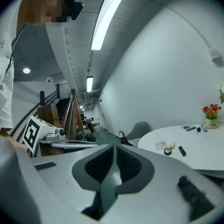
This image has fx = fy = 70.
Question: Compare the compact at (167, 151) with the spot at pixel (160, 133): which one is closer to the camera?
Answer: The compact at (167, 151)

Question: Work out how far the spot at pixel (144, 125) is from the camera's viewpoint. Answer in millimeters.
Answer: Around 984 mm

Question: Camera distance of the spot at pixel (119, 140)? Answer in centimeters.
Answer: Around 243.9 cm

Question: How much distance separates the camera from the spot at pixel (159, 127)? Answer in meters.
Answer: Around 0.824 m

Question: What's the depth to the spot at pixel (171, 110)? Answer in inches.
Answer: Around 24.6 in

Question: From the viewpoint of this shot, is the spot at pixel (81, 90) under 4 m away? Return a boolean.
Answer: True

